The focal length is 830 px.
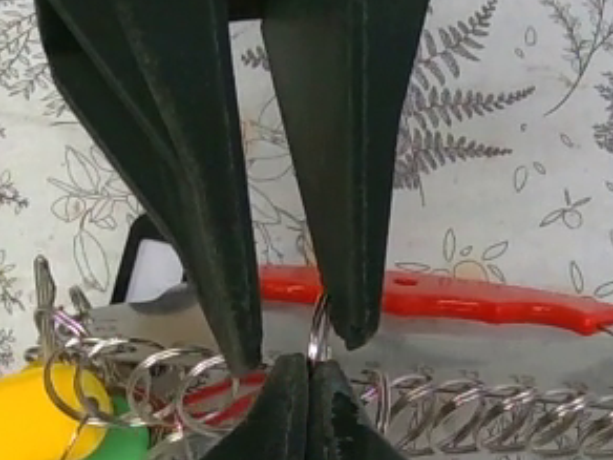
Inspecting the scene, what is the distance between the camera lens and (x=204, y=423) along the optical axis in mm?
165

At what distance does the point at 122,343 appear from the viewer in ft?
0.528

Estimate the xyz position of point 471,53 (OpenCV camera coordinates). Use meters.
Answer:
(0.057, -0.060, 0.286)

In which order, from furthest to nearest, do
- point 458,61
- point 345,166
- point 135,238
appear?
point 458,61, point 135,238, point 345,166

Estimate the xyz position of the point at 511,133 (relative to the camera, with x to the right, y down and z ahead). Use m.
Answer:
(0.068, -0.032, 0.273)

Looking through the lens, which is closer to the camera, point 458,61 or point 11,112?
point 11,112

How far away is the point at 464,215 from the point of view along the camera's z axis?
257 millimetres

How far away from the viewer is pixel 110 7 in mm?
150

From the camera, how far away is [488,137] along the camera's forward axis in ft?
0.890

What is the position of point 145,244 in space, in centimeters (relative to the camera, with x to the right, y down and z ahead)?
(-4.7, 0.4, 24.1)

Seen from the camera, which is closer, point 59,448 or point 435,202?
point 59,448

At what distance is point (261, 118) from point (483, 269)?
0.278 feet

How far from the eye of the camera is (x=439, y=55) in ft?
0.934

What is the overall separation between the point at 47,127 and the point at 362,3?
0.506 ft

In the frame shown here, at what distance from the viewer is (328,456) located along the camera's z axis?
0.096 metres

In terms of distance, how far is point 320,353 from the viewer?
0.518 ft

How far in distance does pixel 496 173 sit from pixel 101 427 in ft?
0.496

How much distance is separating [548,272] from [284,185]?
0.085 metres

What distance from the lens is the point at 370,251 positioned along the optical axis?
0.148 meters

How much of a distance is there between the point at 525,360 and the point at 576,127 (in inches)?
5.13

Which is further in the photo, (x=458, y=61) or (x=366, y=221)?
(x=458, y=61)

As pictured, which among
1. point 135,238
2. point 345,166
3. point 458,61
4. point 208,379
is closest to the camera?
point 345,166
